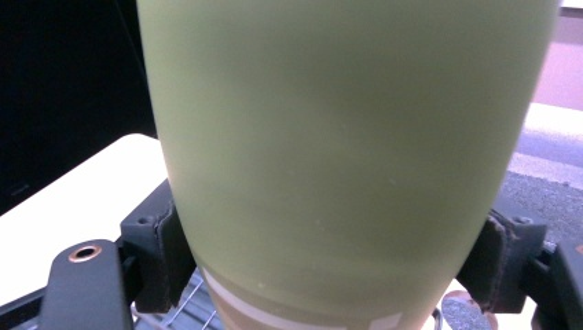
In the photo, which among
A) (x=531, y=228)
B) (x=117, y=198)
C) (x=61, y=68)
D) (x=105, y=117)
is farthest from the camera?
(x=105, y=117)

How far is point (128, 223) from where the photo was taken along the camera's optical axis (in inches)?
2.66

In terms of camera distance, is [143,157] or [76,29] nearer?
[143,157]

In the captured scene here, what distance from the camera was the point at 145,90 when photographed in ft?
4.257

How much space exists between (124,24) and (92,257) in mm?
1325

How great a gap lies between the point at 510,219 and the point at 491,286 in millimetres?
18

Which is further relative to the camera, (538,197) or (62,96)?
(538,197)

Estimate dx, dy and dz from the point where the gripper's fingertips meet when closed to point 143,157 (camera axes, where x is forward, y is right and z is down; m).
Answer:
(0.364, -0.244, -0.018)

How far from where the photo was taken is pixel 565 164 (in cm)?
138.1

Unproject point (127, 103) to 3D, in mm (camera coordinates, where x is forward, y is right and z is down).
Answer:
(1224, -674, -251)

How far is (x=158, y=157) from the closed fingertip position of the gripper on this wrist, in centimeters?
42.7

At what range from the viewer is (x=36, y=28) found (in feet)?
2.819

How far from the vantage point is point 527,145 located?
4.879ft

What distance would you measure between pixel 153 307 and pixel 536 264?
0.298 ft

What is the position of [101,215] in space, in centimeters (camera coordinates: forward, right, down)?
(39.0, -25.0, 6.6)

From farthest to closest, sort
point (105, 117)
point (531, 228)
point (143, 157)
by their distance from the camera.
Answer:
point (105, 117) → point (143, 157) → point (531, 228)

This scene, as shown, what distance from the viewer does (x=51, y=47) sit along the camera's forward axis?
91.1 cm

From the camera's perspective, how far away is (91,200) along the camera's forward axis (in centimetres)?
40.9

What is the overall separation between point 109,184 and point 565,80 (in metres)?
1.525

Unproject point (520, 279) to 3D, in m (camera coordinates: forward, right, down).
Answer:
(0.069, 0.054, 0.027)

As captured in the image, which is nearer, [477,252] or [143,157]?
[477,252]

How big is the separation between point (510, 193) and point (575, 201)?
0.773 ft

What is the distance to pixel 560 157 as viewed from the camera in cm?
141.3

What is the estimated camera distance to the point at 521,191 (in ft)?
4.141

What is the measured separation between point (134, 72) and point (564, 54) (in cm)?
165.2

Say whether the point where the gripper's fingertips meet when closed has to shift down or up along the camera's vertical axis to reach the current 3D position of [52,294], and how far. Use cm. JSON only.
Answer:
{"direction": "down", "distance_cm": 1.7}

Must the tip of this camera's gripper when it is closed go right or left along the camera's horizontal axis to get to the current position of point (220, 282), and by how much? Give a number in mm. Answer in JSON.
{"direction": "left", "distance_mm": 25}
